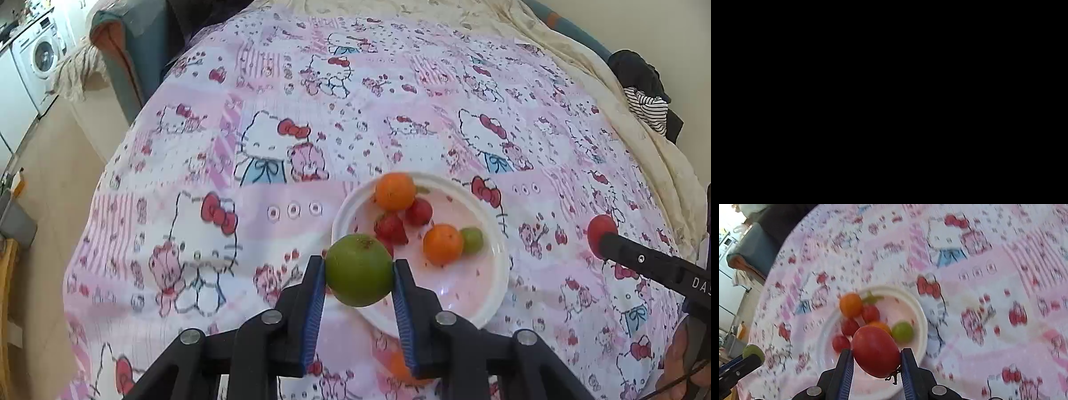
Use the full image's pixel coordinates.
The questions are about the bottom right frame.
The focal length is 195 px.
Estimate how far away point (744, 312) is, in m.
2.092
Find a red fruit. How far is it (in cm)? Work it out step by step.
Pixel: (876, 355)
Edges: (857, 330), (893, 372)
Size in the image = sqrt((893 - 857)^2 + (372 - 330)^2) = 55 px
Actual size: about 3.7 cm
Depth = focal length * actual size / size in the image = 195 * 3.7 / 55 = 13.1 cm
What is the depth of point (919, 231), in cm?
37.3
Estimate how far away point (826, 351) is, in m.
0.332
